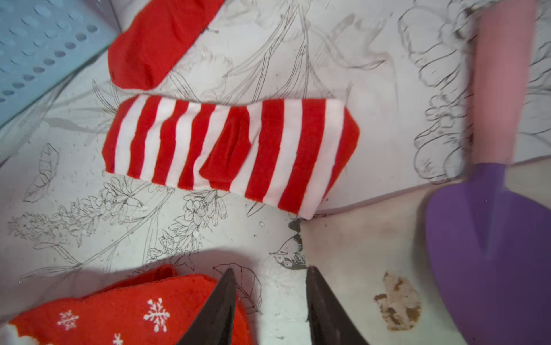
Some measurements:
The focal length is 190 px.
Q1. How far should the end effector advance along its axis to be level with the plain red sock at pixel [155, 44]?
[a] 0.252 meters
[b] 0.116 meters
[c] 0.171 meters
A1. [c] 0.171 meters

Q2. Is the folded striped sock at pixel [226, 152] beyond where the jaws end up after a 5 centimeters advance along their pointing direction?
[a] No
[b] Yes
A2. [b] Yes

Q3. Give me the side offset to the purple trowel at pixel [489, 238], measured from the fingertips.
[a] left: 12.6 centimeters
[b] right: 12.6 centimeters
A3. [b] right: 12.6 centimeters

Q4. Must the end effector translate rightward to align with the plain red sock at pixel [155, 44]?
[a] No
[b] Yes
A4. [a] No

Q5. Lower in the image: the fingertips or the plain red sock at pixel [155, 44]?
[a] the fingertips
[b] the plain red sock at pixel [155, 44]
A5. [a] the fingertips

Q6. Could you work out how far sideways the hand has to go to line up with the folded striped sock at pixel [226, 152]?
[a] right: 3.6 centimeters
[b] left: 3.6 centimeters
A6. [b] left: 3.6 centimeters

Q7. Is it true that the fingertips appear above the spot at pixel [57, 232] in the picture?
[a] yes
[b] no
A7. [b] no

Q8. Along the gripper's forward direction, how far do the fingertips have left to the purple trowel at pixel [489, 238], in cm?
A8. 2.2 centimeters

